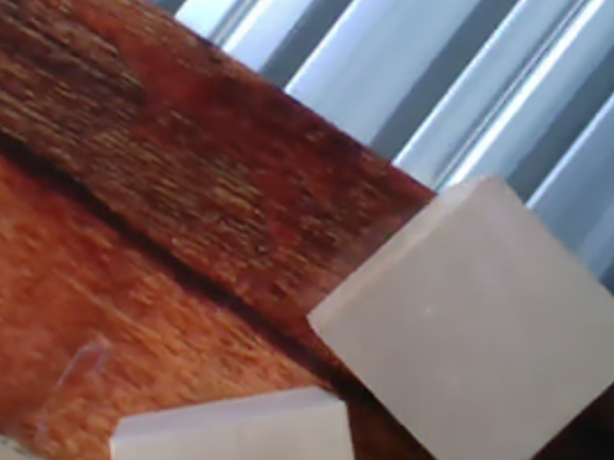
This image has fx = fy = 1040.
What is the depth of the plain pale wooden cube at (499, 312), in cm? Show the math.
Physical size ≈ 5.8 cm
Endpoints: (392, 413), (566, 249)
Size in pixels = √((566 - 392)² + (413 - 249)²) = 239 px
Distance from the camera = focal length · physical size / size in pixels = 1040 · 5.8 / 239 = 25.2 cm
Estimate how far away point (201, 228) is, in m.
0.313
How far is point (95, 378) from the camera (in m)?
0.313
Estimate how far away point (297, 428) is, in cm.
25.4
